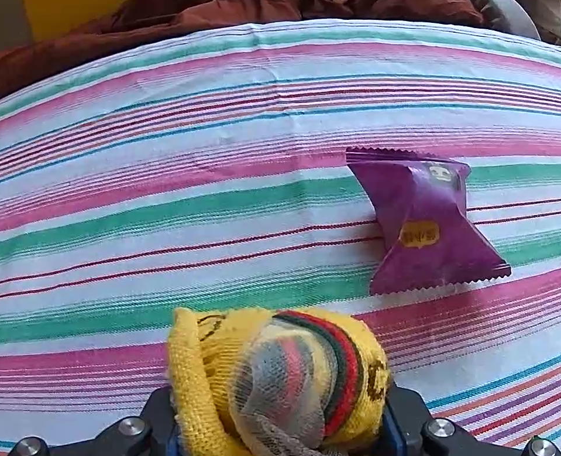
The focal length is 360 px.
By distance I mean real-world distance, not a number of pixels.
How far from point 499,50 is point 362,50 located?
13.1 centimetres

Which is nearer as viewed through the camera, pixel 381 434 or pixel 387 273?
pixel 381 434

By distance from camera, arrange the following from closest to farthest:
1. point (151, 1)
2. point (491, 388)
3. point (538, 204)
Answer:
point (491, 388) < point (538, 204) < point (151, 1)

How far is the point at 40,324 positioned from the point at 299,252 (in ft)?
0.378

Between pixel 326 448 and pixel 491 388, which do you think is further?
pixel 491 388

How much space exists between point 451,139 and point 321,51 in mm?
102

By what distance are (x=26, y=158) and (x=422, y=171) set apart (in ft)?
0.707

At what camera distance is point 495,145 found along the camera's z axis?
172 millimetres

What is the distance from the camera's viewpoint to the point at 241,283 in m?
0.134

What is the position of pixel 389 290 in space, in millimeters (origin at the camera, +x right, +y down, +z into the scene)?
(38, 21, 119)

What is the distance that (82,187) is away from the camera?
163 mm

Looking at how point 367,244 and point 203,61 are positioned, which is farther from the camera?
point 203,61

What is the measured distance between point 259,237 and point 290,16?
0.303 meters

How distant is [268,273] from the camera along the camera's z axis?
0.136m

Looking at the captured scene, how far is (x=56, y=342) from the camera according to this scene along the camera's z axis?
4.79 inches

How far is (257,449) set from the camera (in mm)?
71

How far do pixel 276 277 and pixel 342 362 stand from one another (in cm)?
6.0

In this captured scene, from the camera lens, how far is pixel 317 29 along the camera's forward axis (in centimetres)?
23.4

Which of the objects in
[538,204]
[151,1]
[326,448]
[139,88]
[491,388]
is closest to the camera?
[326,448]

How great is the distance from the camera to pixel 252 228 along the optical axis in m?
0.147

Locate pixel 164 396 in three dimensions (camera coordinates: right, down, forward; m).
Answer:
(-0.032, 0.045, 0.086)

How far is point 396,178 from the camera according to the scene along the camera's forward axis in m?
0.125

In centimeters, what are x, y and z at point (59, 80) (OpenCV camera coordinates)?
(-16.9, -11.8, 22.4)
